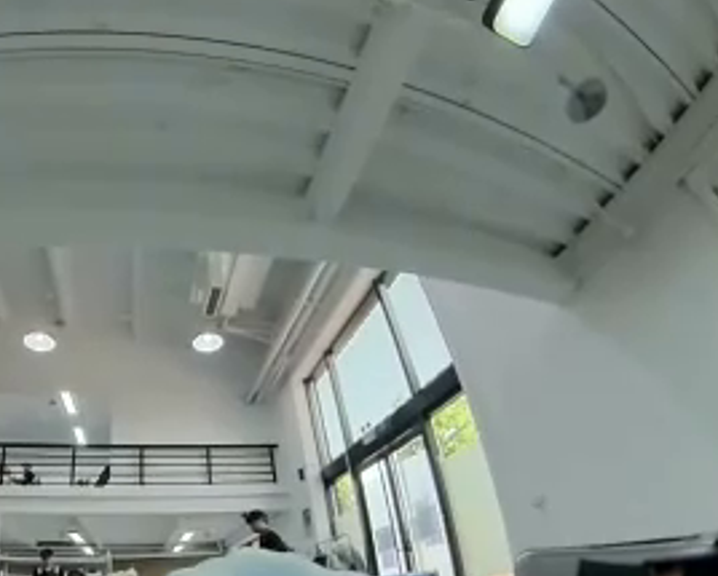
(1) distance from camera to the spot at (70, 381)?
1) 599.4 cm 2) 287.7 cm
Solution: 1
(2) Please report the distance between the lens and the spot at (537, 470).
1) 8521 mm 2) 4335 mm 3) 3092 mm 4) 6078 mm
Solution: 3
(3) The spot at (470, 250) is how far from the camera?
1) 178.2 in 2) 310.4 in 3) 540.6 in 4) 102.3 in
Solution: 4
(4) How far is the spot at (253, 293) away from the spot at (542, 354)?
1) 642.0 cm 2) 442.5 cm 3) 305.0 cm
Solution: 2
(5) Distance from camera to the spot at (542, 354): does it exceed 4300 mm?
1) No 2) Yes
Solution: 1
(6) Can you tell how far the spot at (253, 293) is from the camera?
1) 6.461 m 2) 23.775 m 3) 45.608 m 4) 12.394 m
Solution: 1
